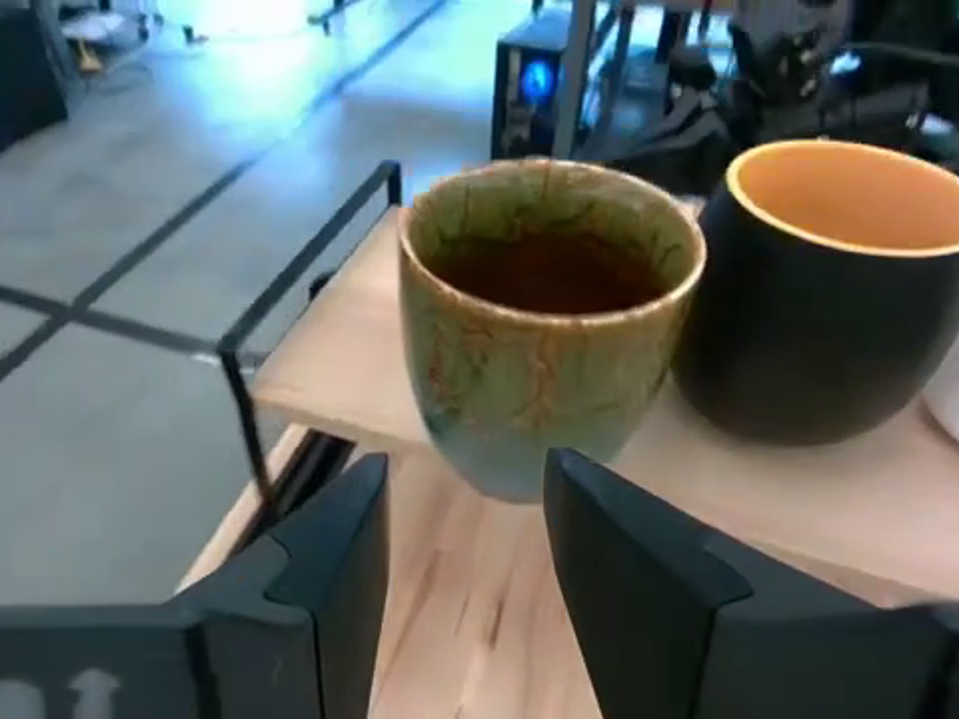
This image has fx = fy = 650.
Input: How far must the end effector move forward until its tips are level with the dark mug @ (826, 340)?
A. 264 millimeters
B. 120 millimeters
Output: B. 120 millimeters
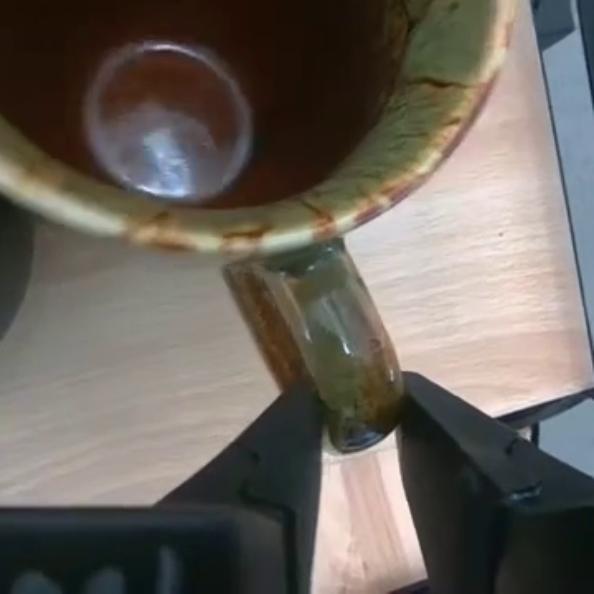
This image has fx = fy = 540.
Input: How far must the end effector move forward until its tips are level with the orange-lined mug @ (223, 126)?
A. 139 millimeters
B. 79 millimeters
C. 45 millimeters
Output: B. 79 millimeters
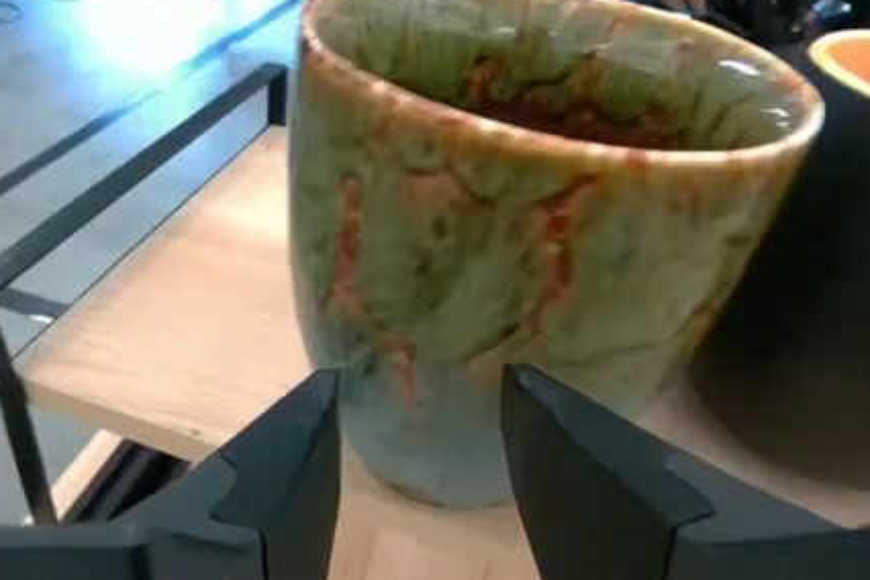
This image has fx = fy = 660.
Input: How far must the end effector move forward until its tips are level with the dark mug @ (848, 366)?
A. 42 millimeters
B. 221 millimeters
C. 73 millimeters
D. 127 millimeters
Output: A. 42 millimeters
